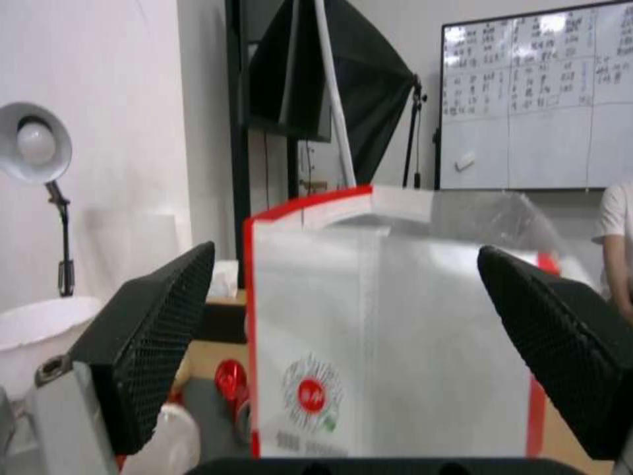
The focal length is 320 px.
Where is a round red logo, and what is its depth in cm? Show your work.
Pixel: (310, 396)
Endpoints: (297, 398), (325, 394)
Apparent span = sqrt((325 - 297)^2 + (398 - 394)^2) = 28 px
Real span ≈ 2.0 cm
Distance from the camera = focal length * real span / apparent span = 320 * 2.0 / 28 = 22.9 cm
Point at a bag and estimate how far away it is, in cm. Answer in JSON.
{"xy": [395, 357], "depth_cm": 20.1}
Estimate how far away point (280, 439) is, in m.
0.235
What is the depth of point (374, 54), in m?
1.240
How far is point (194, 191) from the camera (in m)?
0.883
